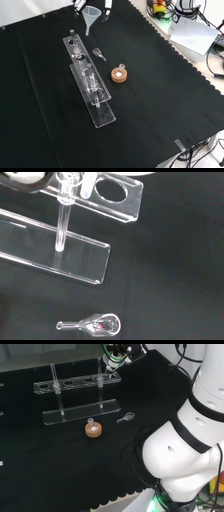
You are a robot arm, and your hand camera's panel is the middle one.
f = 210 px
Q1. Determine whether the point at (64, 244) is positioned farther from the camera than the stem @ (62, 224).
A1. Yes.

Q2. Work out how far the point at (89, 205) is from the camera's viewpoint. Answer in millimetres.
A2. 270mm.

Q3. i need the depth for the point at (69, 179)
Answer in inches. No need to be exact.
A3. 11in.

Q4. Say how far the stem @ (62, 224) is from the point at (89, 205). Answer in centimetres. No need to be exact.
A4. 10cm.

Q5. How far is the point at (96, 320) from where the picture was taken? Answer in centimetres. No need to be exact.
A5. 37cm.

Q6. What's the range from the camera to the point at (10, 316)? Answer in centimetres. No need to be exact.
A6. 35cm.

